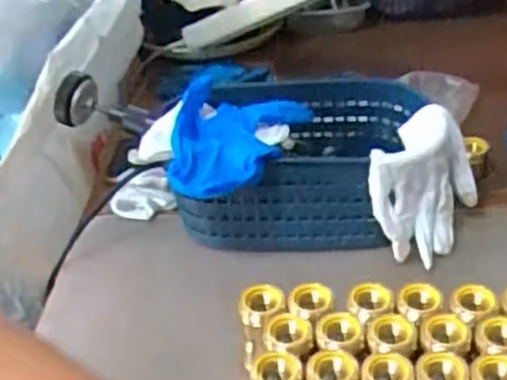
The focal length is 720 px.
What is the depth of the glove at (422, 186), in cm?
59.0
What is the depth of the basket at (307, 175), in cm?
64.3
